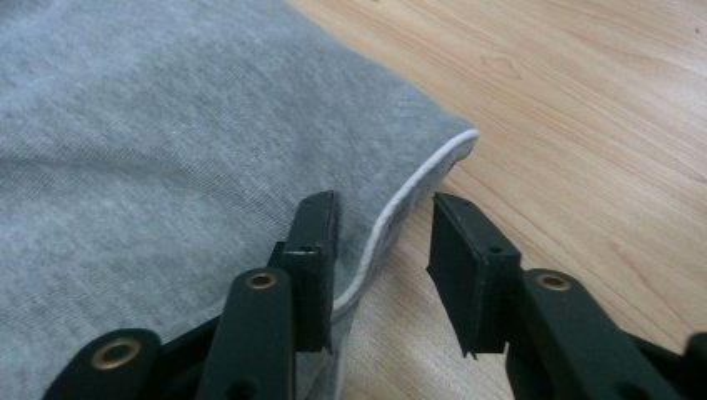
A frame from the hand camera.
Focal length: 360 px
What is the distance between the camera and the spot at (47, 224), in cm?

around 9.5 centimetres

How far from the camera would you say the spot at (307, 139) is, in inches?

around 4.7 inches

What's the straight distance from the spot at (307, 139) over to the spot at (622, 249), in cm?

around 13.0 centimetres

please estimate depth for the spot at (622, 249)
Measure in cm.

around 14.2 centimetres

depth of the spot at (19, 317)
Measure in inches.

around 3.3 inches

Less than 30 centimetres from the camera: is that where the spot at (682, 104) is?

yes

